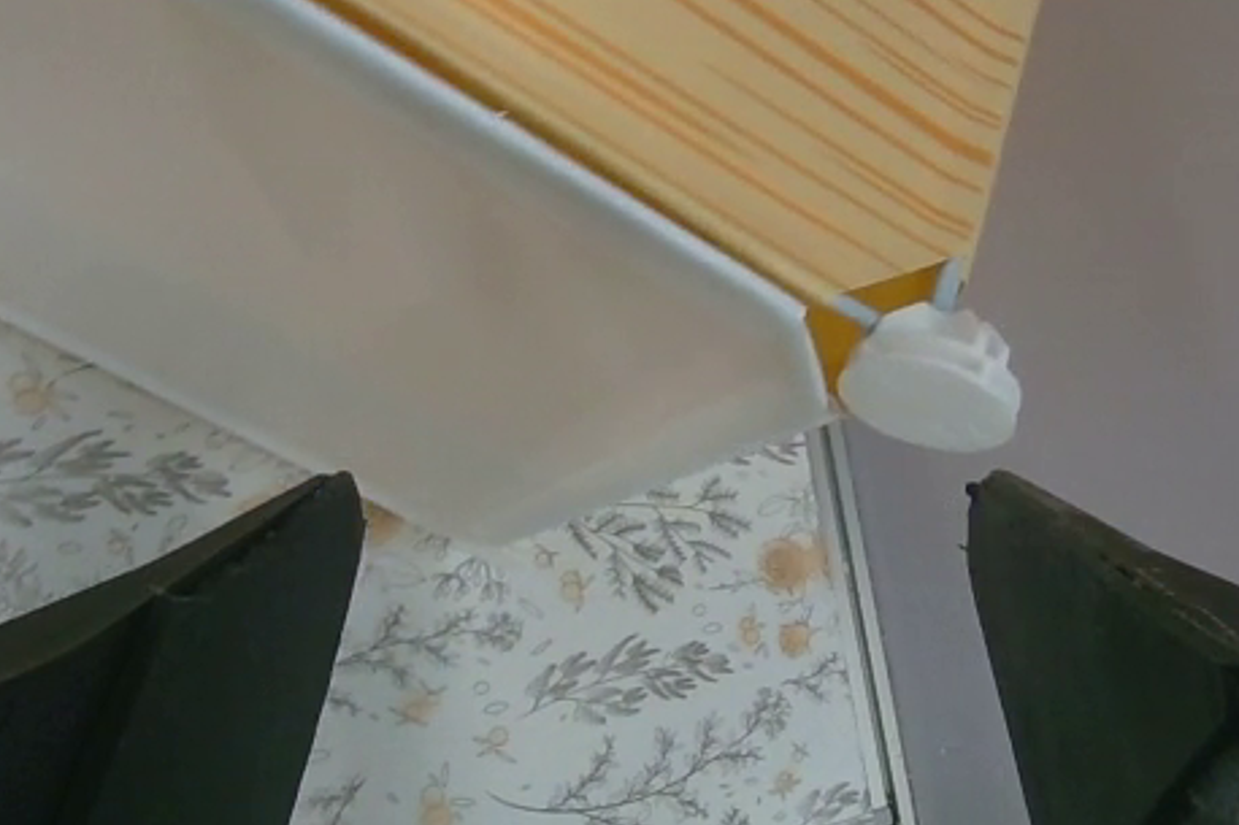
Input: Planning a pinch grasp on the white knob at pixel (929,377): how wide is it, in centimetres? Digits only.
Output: 3.3
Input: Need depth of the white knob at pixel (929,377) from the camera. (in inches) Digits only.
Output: 8.2
